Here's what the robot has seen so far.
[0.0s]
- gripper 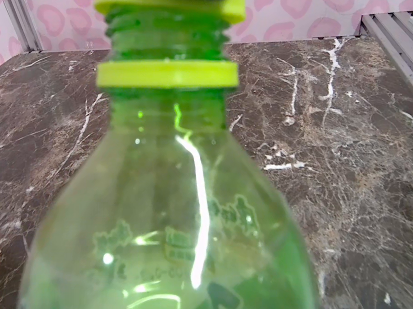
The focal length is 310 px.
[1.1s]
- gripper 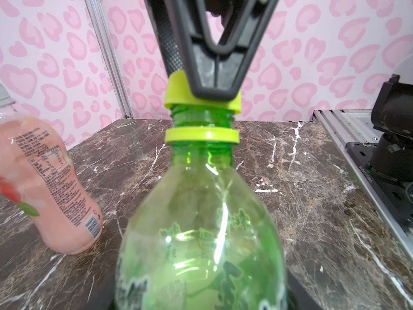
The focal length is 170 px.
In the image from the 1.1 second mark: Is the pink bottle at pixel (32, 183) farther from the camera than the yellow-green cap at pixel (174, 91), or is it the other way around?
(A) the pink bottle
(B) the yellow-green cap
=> (A) the pink bottle
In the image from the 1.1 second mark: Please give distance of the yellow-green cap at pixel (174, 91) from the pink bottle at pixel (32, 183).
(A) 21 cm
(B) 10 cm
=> (A) 21 cm
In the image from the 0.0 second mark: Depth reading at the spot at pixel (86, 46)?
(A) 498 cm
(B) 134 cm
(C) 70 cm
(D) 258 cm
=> (C) 70 cm
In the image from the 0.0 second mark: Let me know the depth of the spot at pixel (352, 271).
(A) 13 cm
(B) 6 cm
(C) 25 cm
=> (C) 25 cm
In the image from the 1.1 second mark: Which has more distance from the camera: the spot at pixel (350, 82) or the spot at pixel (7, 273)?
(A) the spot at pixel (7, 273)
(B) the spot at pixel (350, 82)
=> (B) the spot at pixel (350, 82)
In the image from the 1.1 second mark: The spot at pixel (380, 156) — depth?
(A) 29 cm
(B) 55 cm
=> (A) 29 cm
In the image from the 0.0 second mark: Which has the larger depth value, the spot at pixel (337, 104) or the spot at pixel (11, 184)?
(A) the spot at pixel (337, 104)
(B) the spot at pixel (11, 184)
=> (A) the spot at pixel (337, 104)
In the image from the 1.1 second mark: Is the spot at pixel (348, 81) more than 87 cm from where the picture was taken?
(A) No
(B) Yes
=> (A) No
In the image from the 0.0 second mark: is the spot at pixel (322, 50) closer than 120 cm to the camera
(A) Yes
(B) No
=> (A) Yes
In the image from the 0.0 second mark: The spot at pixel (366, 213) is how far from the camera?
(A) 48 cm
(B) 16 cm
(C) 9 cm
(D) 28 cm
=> (D) 28 cm
